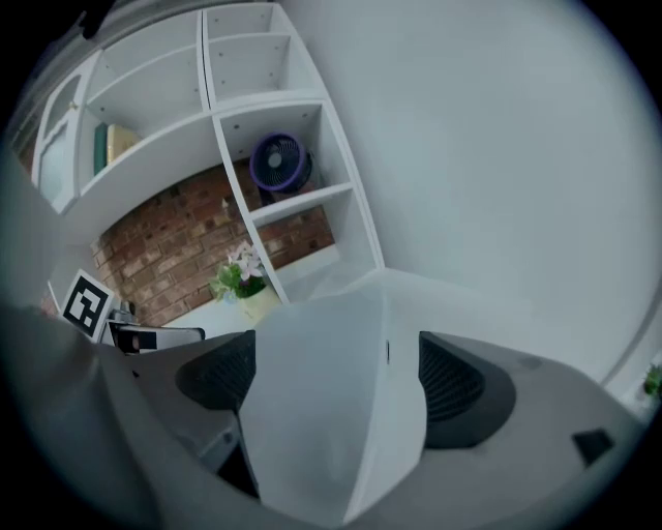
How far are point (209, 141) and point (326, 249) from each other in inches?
20.42

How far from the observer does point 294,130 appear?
0.388 meters

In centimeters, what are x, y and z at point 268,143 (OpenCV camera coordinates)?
(-16.5, -30.4, 33.0)

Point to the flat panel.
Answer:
[331, 405]

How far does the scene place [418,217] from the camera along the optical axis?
389 mm

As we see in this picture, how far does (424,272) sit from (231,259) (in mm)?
568

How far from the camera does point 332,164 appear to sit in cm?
39.7

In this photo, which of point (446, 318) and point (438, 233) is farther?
point (438, 233)

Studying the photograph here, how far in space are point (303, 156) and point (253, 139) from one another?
200mm

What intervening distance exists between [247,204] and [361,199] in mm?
440

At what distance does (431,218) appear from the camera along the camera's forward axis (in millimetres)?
354

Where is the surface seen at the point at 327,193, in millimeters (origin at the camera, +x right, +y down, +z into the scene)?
(-12, -161, 351)

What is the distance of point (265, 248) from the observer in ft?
1.964

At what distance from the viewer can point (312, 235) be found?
67.5 cm

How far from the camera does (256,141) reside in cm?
37.0

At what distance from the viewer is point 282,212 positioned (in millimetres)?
367

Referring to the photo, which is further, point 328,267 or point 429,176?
point 328,267

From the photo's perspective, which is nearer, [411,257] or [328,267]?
[411,257]
